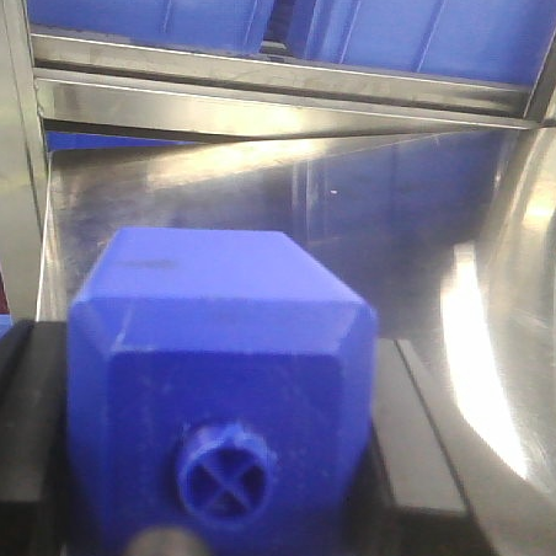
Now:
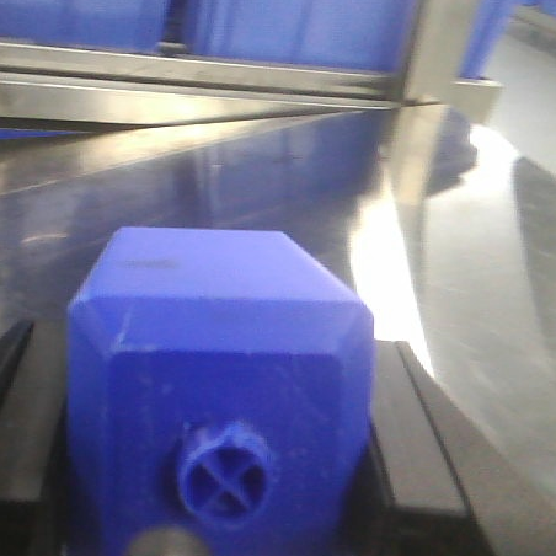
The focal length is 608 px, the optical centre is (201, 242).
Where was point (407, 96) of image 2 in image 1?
[547, 115]
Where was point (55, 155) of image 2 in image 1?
[147, 166]
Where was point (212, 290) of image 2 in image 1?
moved
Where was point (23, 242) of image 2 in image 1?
hidden
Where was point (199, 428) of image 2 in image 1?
moved
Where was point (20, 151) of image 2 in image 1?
[111, 162]
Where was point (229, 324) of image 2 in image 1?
moved
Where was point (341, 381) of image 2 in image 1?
on the gripper
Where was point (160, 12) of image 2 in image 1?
[268, 11]
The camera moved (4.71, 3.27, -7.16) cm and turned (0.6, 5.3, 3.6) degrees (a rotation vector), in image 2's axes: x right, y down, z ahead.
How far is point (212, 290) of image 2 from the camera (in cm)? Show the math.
In image 1: it moved, so can't triangulate
Estimated depth ≈ 8.7 cm
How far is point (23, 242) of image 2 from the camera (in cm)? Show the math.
In image 1: hidden, so can't triangulate
Estimated depth ≈ 50.8 cm
